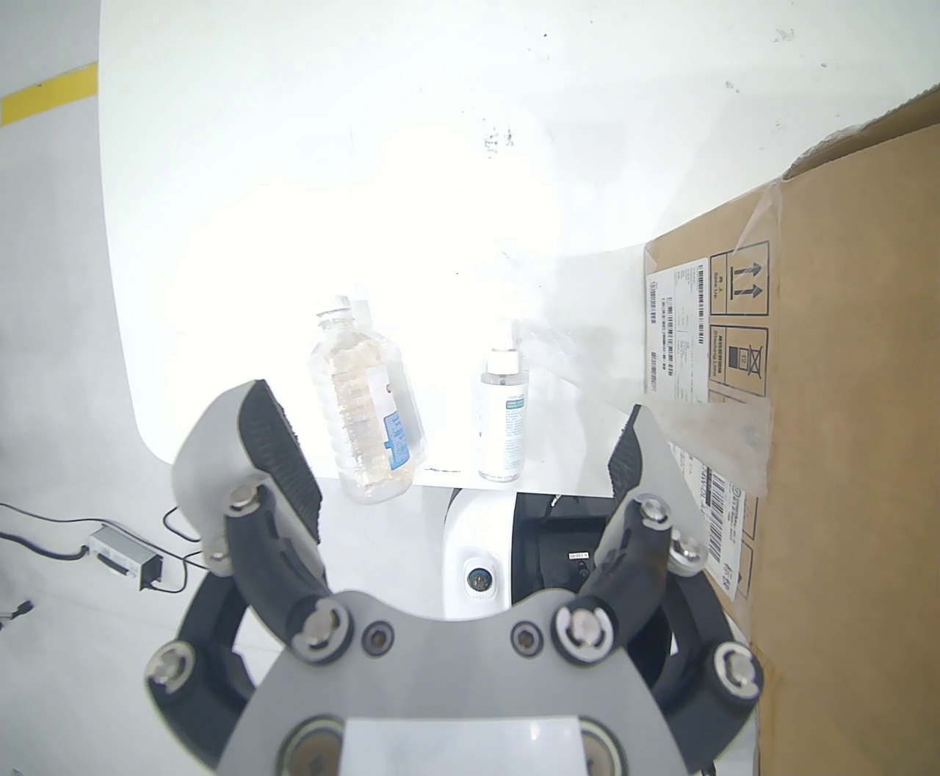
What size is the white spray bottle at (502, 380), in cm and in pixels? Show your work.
Physical span ~ 14.1 cm
Endpoints: (496, 482), (506, 323)
Span in the image = sqrt((506 - 496)**2 + (482 - 323)**2) = 159 px
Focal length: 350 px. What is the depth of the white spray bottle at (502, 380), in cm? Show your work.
Distance = focal length * physical span / span in the image = 350 * 14.1 / 159 = 31.0 cm
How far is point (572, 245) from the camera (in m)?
0.297
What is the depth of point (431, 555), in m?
1.083
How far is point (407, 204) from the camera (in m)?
0.309
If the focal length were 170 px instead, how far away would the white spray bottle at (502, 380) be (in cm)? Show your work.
Distance = focal length * physical span / span in the image = 170 * 14.1 / 159 = 15.1 cm
